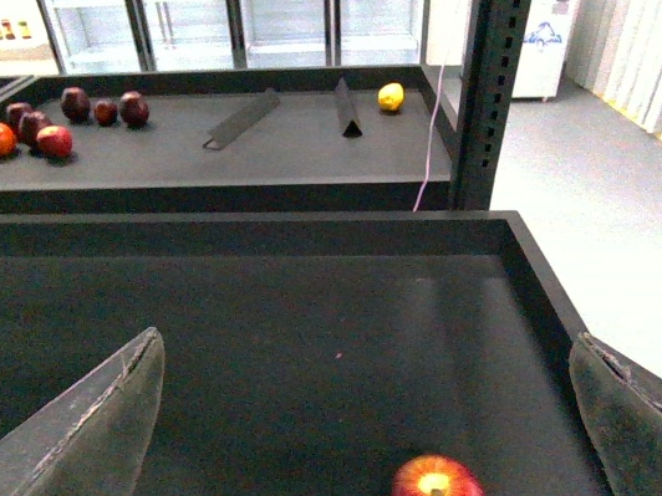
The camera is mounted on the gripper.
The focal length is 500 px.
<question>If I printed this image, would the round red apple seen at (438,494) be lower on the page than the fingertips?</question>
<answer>yes</answer>
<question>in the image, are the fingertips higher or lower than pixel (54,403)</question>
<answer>higher</answer>
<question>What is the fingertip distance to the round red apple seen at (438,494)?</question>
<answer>15.0 inches</answer>
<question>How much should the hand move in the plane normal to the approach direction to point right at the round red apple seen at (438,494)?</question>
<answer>3.4 inches right and 12.9 inches down</answer>
